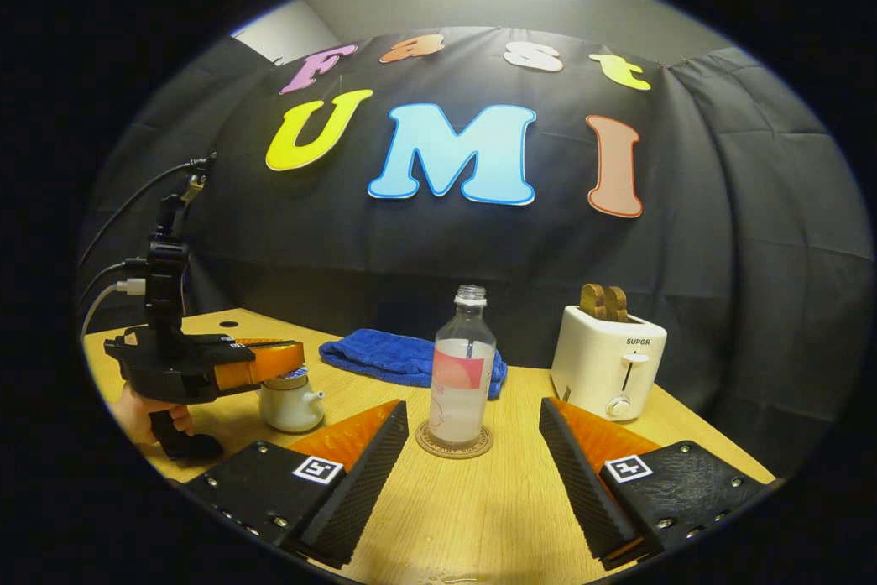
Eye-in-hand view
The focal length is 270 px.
1. Tell me how wide the bottle is. Use a full sentence.
The real width of the bottle is roughly 2.1 inches.
